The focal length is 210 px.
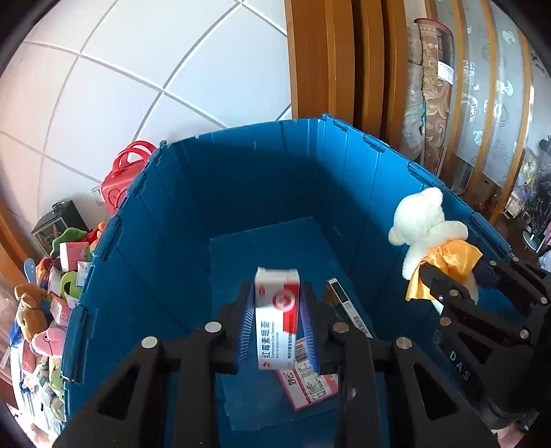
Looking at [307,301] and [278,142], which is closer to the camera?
[307,301]

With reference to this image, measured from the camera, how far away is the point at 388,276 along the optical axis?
0.32 meters

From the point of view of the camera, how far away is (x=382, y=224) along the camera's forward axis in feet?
1.04

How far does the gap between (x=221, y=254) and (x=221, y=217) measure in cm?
9.9

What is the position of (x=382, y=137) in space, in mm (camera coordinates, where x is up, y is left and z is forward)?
(403, -451, 743)

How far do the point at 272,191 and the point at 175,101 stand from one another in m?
0.47

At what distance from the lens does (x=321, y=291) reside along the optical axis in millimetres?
443

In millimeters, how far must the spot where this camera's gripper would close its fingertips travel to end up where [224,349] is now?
64

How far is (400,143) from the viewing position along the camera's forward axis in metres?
0.76

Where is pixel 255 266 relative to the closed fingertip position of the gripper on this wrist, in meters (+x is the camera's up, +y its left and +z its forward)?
(-0.047, 0.048, 0.377)

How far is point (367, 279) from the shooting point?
0.38m

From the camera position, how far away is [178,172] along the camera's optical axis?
0.43m

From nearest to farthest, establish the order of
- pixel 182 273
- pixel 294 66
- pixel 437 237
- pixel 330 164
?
1. pixel 437 237
2. pixel 182 273
3. pixel 330 164
4. pixel 294 66

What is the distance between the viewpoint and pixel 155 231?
0.27 meters

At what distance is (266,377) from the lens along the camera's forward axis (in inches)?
12.39

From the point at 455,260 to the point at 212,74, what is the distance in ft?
2.51

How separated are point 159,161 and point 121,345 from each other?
12.50 inches

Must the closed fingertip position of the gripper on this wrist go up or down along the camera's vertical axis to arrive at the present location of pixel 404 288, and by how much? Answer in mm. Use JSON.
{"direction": "down", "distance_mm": 51}

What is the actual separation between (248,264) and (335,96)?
0.59m

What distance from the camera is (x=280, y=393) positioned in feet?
0.96

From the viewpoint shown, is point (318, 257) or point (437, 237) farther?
point (318, 257)

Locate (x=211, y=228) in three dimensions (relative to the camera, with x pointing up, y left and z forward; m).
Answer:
(0.012, 0.177, 0.575)

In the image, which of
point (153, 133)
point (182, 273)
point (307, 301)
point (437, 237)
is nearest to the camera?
point (307, 301)

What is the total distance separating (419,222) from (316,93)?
634mm

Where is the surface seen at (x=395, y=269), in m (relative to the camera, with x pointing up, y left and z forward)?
(-0.058, -0.192, 0.296)

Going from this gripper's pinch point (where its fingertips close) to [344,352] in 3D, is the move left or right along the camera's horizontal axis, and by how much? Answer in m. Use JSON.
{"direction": "right", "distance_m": 0.025}

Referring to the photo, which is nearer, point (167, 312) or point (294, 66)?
point (167, 312)
